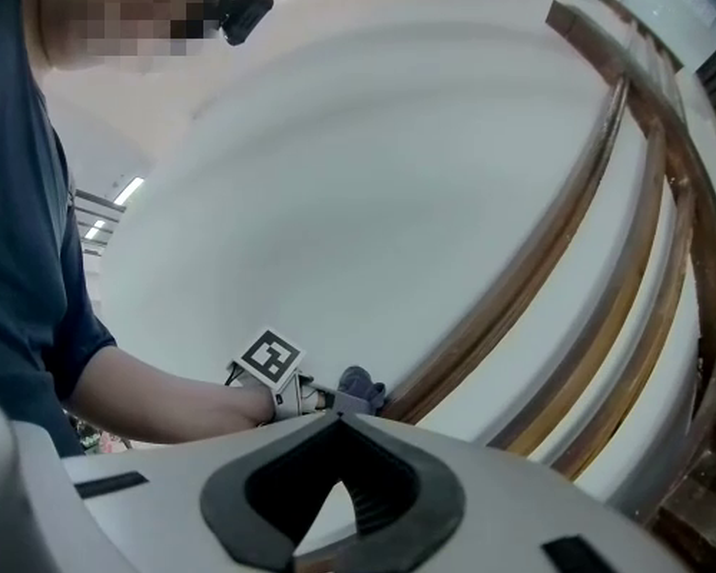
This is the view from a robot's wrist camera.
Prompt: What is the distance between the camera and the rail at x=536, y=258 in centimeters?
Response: approx. 27.0 cm

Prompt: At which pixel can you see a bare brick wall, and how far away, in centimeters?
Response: not in frame

